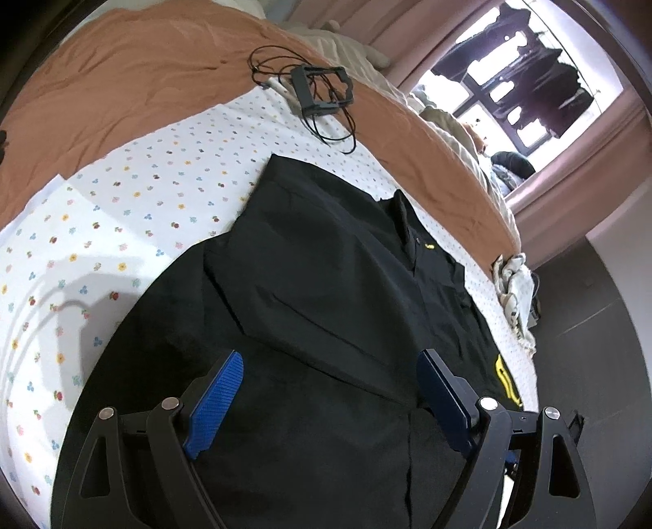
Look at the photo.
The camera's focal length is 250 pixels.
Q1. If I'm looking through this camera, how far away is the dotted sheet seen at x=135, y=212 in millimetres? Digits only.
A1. 168

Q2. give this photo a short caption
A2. black garment spread on a bed

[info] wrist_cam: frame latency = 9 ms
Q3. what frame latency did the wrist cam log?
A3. the log shows a frame latency of 9 ms.

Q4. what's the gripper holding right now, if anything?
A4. nothing, the jaws are open

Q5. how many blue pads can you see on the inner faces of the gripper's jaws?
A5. there's one clearly visible blue pad, on the left jaw.

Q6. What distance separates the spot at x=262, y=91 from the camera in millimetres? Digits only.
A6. 386

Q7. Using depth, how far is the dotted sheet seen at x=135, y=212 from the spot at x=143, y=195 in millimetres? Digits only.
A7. 23

